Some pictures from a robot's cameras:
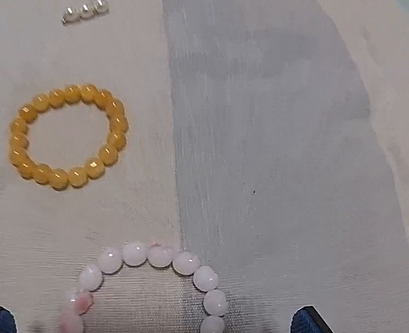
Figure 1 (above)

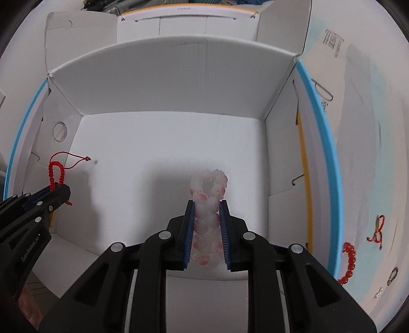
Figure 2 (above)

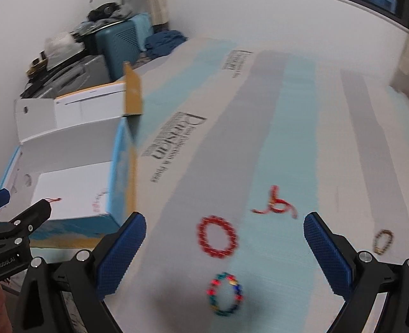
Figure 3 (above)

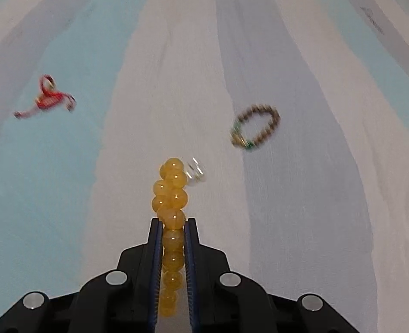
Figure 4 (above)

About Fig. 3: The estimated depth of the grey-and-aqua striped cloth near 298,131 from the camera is 0.514 meters.
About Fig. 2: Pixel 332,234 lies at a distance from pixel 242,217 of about 0.117 meters.
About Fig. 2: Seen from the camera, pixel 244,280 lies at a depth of 0.155 meters.
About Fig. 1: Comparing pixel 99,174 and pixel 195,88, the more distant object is pixel 195,88.
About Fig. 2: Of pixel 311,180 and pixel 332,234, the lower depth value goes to pixel 332,234.
